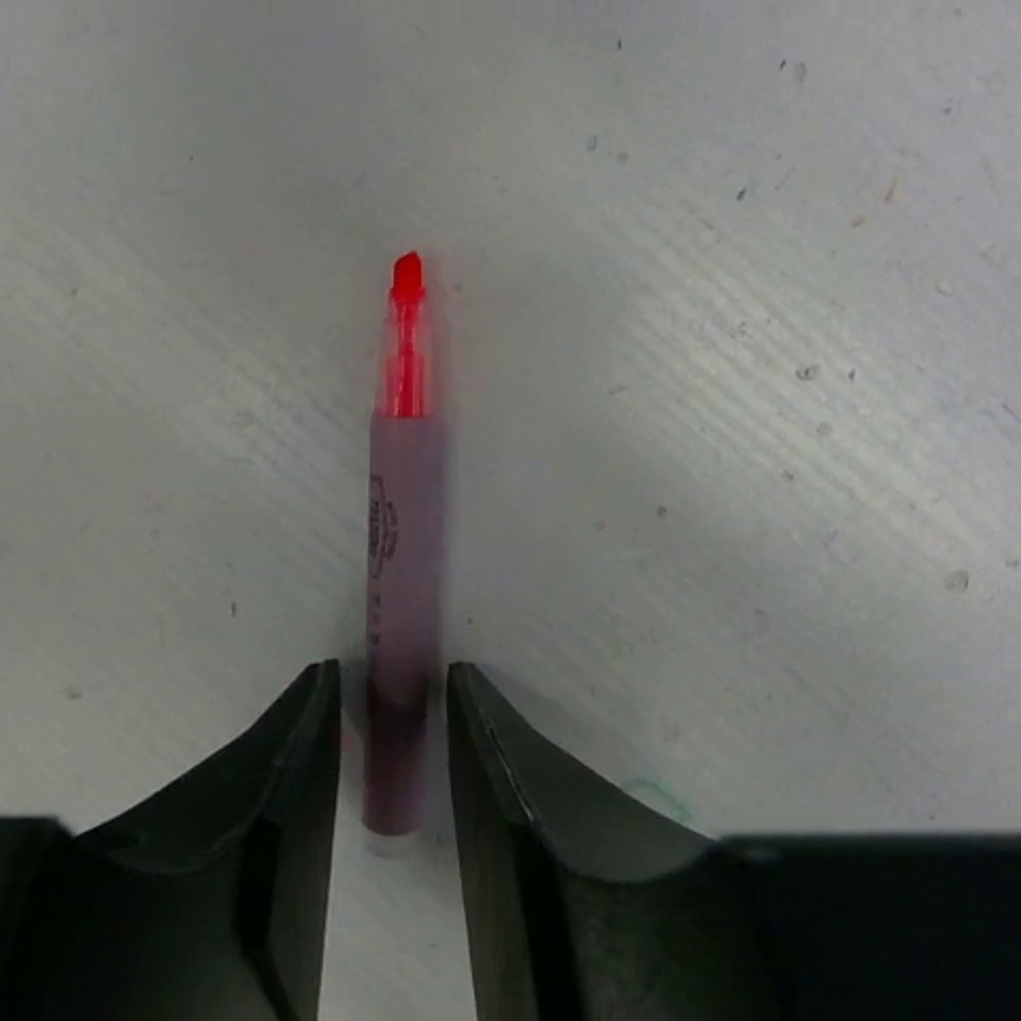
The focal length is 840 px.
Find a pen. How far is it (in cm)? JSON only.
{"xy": [403, 554], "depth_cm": 14.1}
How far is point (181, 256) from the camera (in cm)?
14.3
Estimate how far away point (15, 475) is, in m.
0.158
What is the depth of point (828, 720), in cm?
14.1
